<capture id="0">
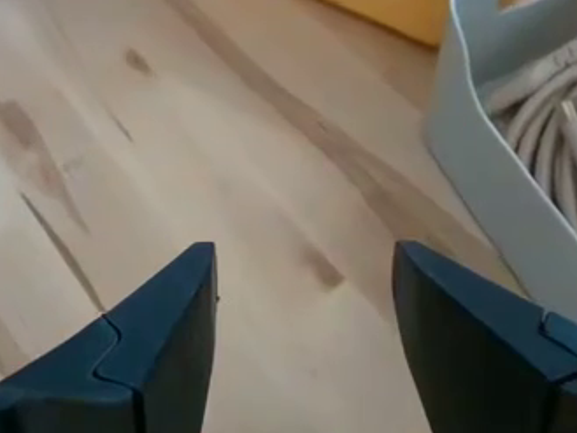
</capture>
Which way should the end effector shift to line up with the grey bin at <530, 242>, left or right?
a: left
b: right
b
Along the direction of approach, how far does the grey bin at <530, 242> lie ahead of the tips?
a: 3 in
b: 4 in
b
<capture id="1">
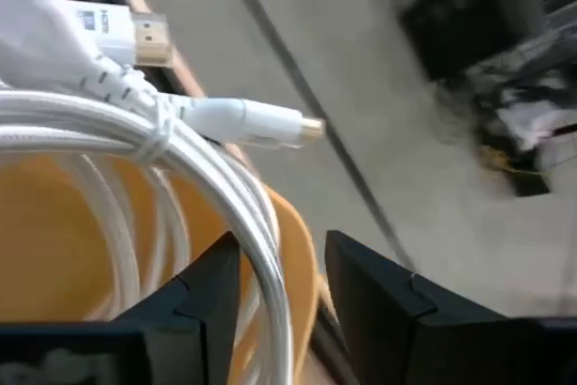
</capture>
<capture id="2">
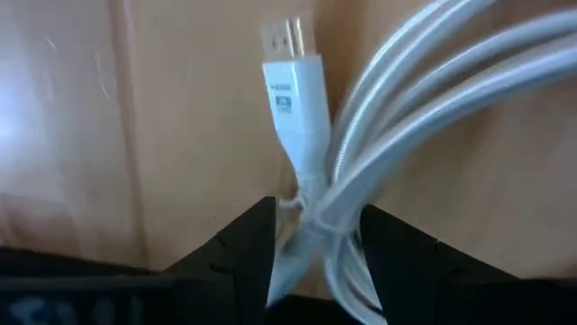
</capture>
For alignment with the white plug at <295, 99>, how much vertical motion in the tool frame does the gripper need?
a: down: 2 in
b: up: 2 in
b
